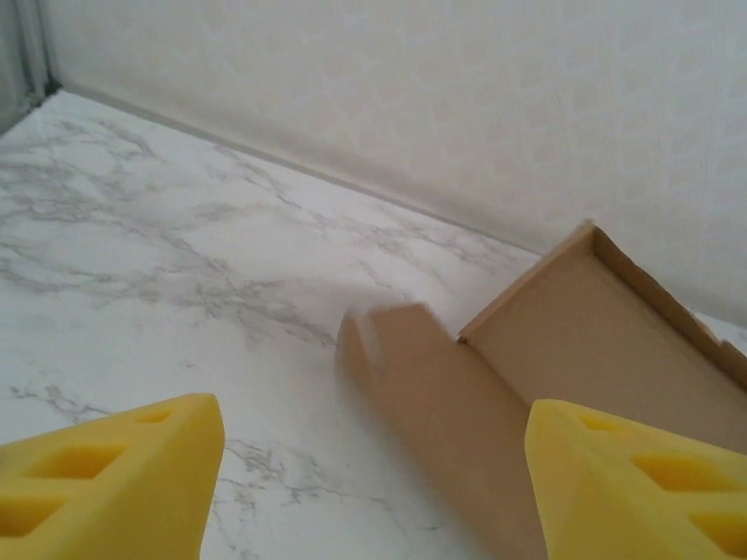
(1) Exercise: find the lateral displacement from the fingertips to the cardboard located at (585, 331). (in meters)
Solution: right: 0.161
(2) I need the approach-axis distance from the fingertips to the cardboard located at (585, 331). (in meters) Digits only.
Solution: 0.223
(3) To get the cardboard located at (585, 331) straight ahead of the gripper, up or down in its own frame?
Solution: down
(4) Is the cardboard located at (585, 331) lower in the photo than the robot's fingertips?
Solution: no
